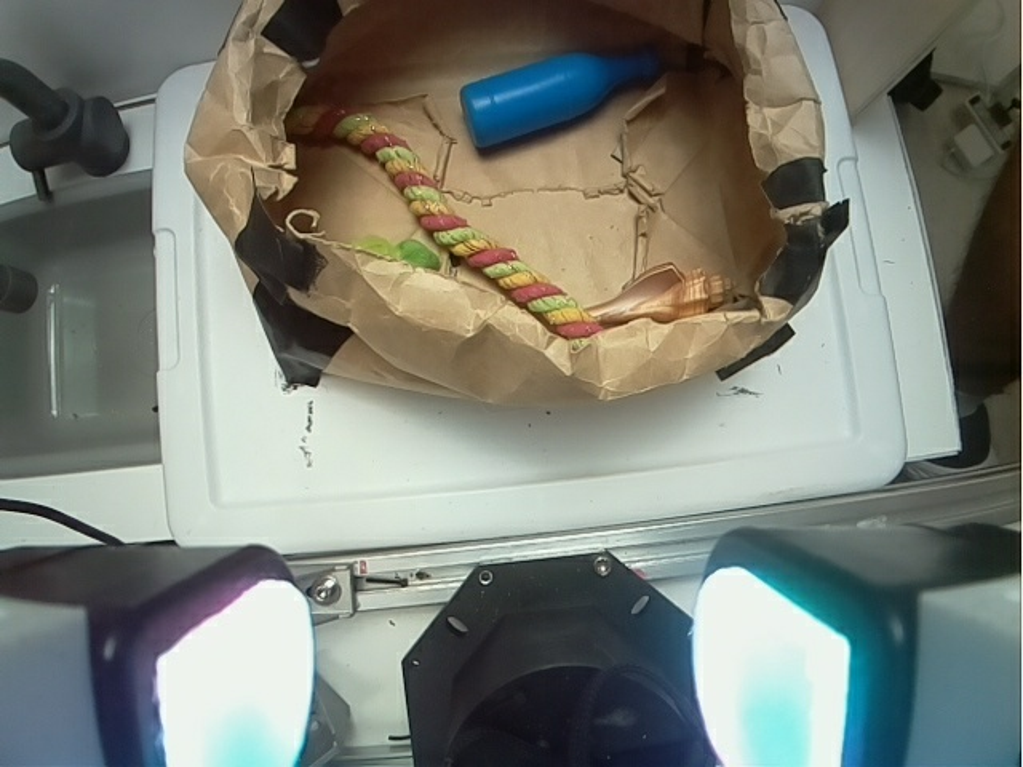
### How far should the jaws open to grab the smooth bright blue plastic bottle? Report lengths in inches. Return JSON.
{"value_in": 1.3}

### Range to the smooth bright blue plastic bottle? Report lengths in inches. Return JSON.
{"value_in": 11.0}

